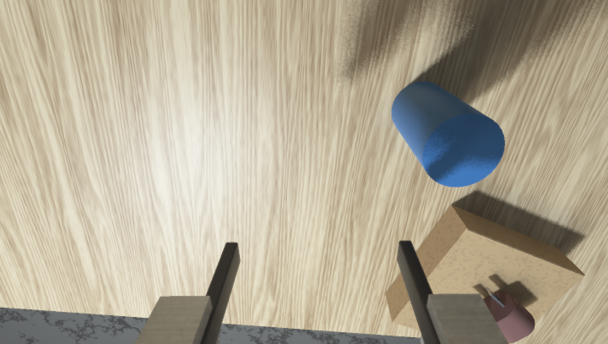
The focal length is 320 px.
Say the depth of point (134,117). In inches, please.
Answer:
8
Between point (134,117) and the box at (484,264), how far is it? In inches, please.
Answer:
10
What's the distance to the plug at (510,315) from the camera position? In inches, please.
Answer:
8
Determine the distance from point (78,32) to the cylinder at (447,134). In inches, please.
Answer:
8
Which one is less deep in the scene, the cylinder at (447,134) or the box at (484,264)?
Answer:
cylinder
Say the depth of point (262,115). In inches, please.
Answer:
8
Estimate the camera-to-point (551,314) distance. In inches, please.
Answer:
11
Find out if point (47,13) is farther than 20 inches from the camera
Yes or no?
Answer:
no
